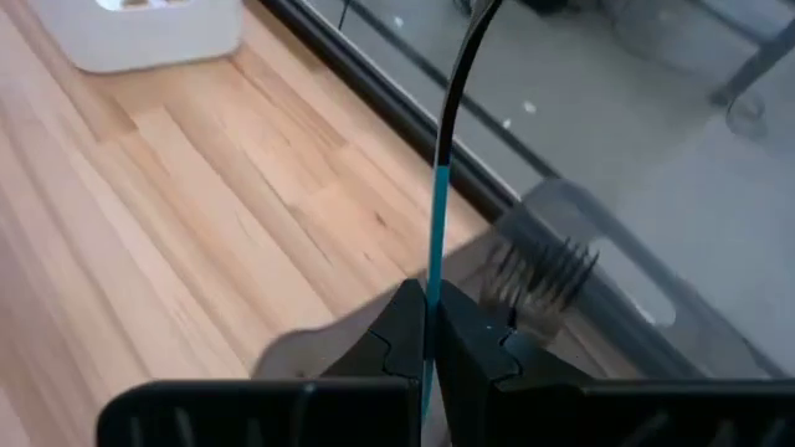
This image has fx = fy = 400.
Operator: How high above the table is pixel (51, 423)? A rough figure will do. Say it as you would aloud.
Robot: Zero centimetres.
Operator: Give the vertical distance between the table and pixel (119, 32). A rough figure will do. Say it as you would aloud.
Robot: Three centimetres.
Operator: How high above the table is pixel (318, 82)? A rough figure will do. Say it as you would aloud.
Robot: Zero centimetres.
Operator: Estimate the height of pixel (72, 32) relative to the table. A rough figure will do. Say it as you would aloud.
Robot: Four centimetres.
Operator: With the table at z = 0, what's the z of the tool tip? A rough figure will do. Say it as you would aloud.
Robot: Fourteen centimetres.
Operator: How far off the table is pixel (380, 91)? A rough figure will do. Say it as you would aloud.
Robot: Two centimetres.
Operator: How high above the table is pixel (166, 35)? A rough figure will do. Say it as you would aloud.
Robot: Three centimetres.
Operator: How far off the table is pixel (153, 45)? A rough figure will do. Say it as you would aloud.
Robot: Two centimetres.
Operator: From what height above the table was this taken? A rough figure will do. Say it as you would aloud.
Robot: Twenty-four centimetres.
